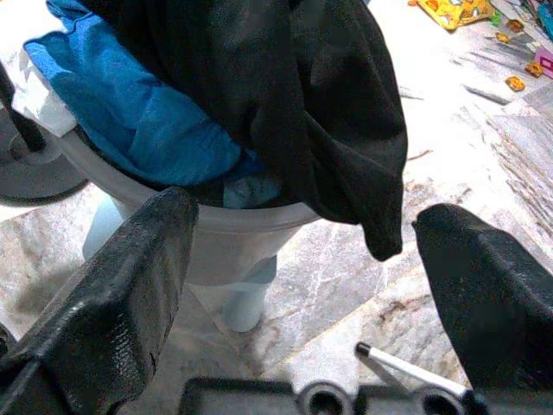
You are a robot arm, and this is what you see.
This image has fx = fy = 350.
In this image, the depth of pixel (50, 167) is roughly 81.4 centimetres.
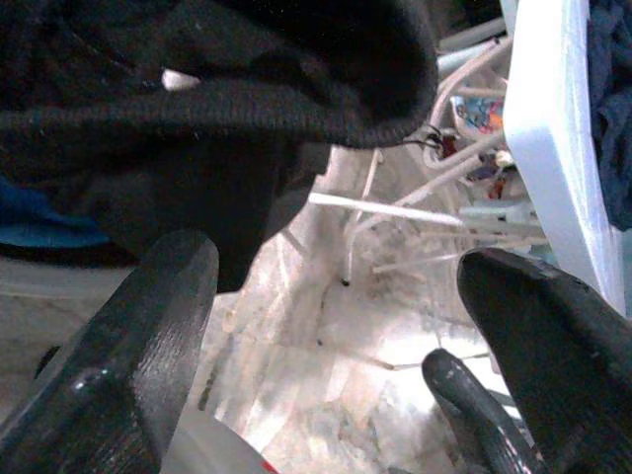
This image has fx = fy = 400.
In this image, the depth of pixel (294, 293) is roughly 106.7 centimetres.
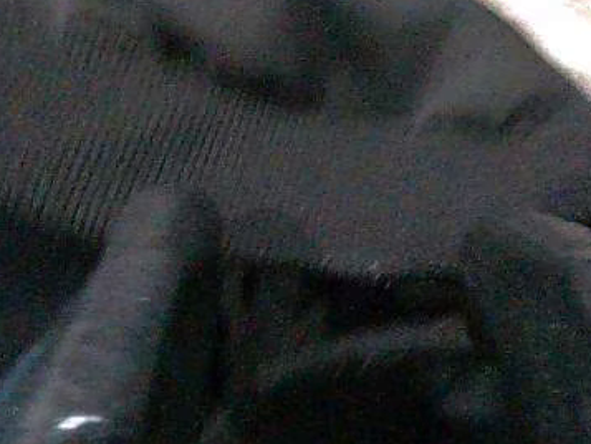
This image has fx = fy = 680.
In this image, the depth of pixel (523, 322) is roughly 8.1 centimetres.
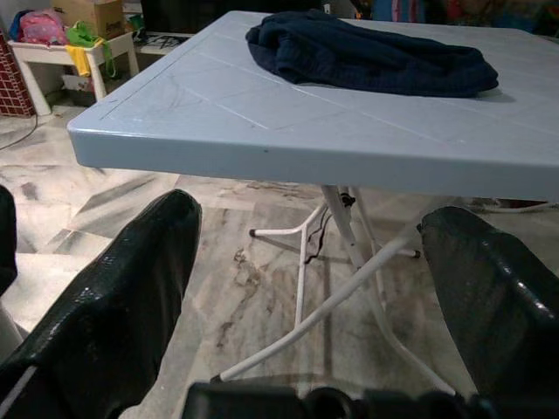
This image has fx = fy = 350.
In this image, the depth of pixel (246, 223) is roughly 134.7 centimetres.
